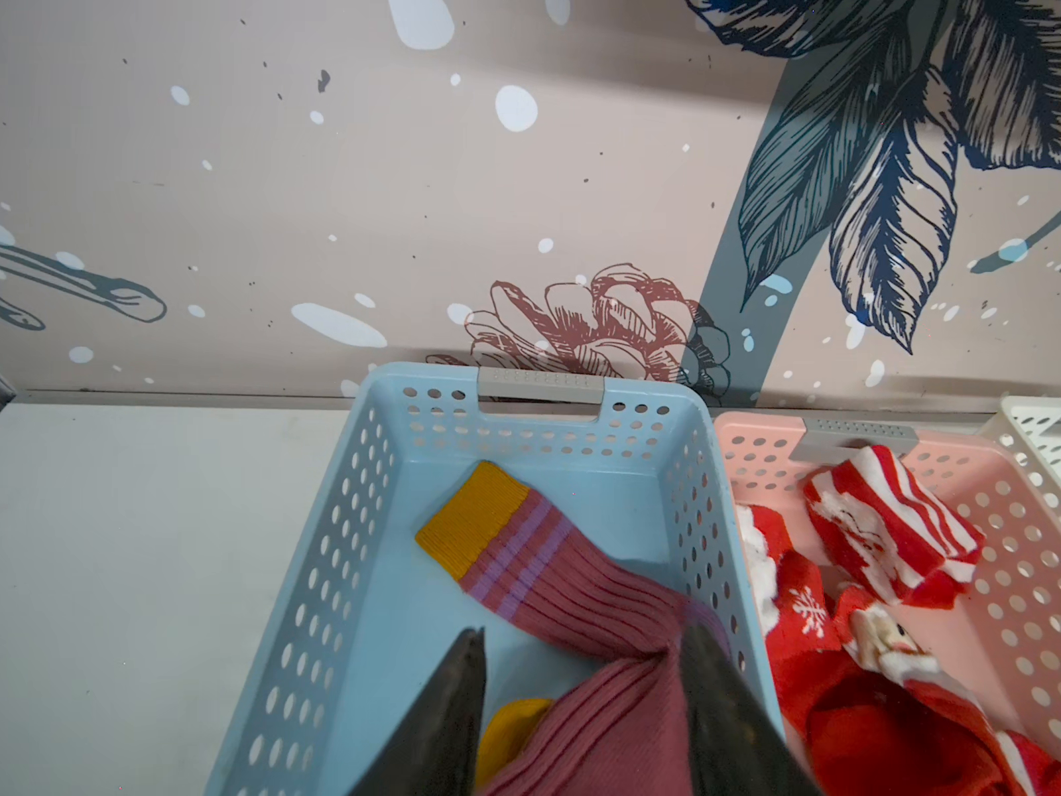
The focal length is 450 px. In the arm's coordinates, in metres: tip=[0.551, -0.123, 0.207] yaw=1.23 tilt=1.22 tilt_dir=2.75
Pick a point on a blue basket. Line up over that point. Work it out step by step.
Blue basket: pixel (371, 615)
Going straight down, the gripper lands at: (531, 742)
Offset right in the picture ≈ -0.095 m
Offset up in the picture ≈ 0.059 m
Picture right, in the arm's axes = (cos(yaw), sin(yaw)) = (cos(1.23), sin(1.23)) = (0.334, 0.942)
Picture up, in the arm's axes = (-sin(yaw), cos(yaw)) = (-0.942, 0.334)
Move = offset right * picture right + offset up * picture up = -0.095 * (0.334, 0.942) + 0.059 * (-0.942, 0.334) = (-0.087, -0.070) m
Goal = tip + move = (0.551, -0.123) + (-0.087, -0.070) = (0.464, -0.193) m
Length of the move = sqrt((-0.087)^2 + (-0.070)^2) = 0.112 m
Lined up already (within 0.02 m)? 0.112 >= 0.02, so no
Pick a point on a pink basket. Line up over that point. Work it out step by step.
Pink basket: pixel (1038, 642)
Going straight down, the gripper lands at: (531, 742)
Offset right in the picture ≈ 0.301 m
Offset up in the picture ≈ 0.049 m
Picture right, in the arm's axes = (cos(yaw), sin(yaw)) = (cos(1.23), sin(1.23)) = (0.334, 0.942)
Picture up, in the arm's axes = (-sin(yaw), cos(yaw)) = (-0.942, 0.334)
Move = offset right * picture right + offset up * picture up = 0.301 * (0.334, 0.942) + 0.049 * (-0.942, 0.334) = (0.054, 0.300) m
Goal = tip + move = (0.551, -0.123) + (0.054, 0.300) = (0.605, 0.177) m
Length of the move = sqrt(0.054^2 + 0.300^2) = 0.305 m
Lined up already (within 0.02 m)? 0.305 >= 0.02, so no
